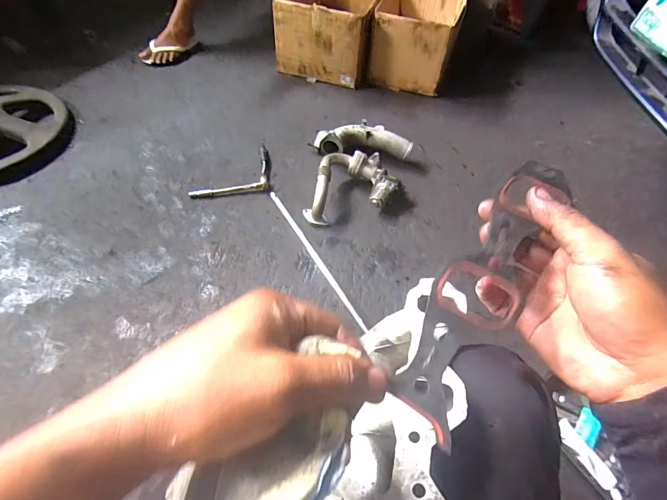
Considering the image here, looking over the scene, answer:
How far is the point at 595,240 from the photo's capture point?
9.76 inches

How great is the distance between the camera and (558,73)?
1.512 meters

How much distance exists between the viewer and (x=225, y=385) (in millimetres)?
180

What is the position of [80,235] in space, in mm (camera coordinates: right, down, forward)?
(-663, -37, 1024)

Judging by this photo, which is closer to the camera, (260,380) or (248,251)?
(260,380)

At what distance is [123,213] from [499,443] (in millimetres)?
1061

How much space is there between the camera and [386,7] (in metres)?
1.583

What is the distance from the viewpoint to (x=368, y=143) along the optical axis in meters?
1.191

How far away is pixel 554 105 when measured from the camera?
1.520m

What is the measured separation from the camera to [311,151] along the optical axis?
1271mm

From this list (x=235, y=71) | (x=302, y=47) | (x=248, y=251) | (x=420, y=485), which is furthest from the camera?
(x=235, y=71)

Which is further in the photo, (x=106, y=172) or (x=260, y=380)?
(x=106, y=172)

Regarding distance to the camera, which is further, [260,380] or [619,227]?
[619,227]

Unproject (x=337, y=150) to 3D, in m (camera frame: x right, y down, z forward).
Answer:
(0.011, -0.300, 1.176)

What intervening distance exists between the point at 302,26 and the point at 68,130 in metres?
0.843

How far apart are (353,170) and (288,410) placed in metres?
0.984

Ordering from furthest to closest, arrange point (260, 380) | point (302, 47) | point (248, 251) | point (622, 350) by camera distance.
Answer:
point (302, 47)
point (248, 251)
point (622, 350)
point (260, 380)

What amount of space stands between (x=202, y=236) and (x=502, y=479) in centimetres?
89.0

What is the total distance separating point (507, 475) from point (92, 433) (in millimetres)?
303

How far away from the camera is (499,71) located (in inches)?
61.26

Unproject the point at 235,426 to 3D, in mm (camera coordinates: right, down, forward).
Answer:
(-44, 80, 178)

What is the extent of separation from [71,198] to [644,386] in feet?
4.213

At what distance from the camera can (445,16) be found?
1512mm
